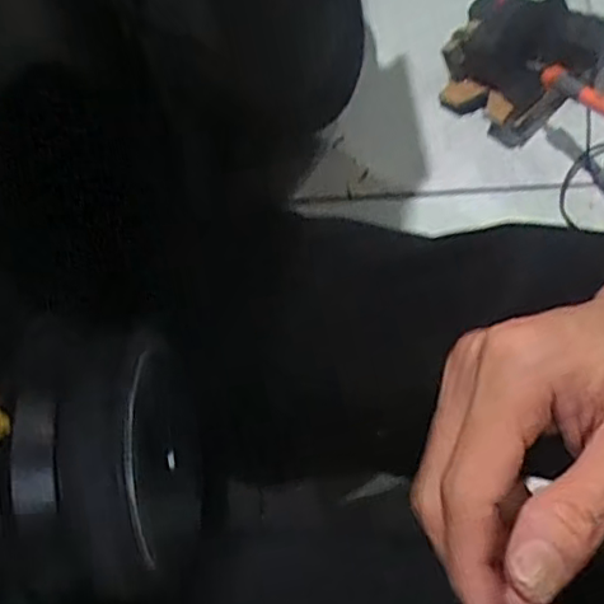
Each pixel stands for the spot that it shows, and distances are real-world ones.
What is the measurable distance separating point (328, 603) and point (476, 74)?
0.650 m

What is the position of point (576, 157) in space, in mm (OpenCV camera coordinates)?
(298, -157, 802)

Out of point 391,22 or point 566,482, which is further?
point 391,22

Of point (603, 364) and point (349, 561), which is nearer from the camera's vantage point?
point (603, 364)

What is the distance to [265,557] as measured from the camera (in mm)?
349

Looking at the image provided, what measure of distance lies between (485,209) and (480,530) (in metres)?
0.625

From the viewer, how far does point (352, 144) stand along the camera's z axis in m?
0.826

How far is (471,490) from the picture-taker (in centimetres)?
21.1

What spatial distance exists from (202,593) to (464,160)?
60.8cm

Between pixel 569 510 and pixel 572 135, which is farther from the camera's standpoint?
pixel 572 135

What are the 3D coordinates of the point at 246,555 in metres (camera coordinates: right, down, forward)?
(-0.026, 0.116, 0.346)

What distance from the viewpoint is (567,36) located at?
820mm

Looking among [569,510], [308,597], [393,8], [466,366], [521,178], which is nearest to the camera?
[569,510]

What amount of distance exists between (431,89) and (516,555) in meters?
0.768

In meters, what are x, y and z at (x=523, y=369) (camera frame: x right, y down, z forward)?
(0.063, 0.019, 0.210)

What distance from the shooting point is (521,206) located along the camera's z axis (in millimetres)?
797

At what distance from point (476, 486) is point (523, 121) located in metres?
0.683

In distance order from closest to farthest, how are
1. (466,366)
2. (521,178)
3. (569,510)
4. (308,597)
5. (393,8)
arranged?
(569,510) → (466,366) → (308,597) → (521,178) → (393,8)

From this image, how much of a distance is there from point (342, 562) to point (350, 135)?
0.565 metres

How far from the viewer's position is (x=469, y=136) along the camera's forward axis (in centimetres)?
83.5

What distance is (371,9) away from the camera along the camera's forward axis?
2.935ft

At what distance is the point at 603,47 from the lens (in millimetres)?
824

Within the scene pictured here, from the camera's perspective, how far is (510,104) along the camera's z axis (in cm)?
81.5
